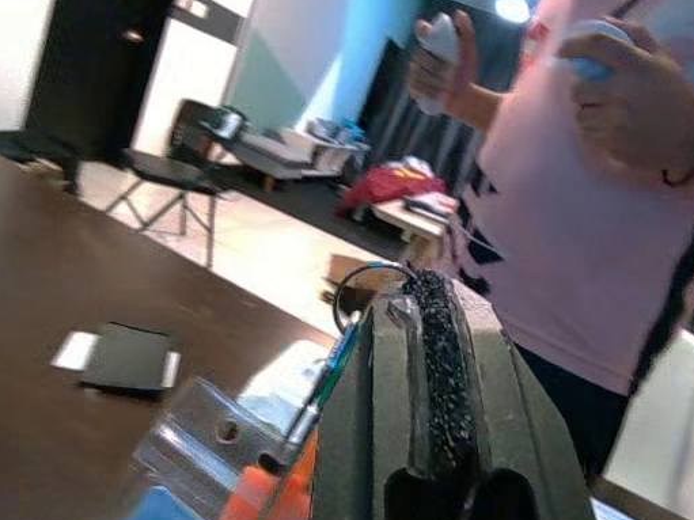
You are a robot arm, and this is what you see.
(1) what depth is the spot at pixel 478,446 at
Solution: ~7.0 centimeters
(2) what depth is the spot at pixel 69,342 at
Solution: ~41.7 centimeters
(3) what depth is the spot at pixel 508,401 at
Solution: ~7.6 centimeters
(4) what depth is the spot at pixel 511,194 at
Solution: ~60.9 centimeters
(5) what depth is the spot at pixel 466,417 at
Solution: ~7.3 centimeters
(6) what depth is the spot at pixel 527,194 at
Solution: ~58.8 centimeters
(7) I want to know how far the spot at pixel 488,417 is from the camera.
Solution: ~7.3 centimeters
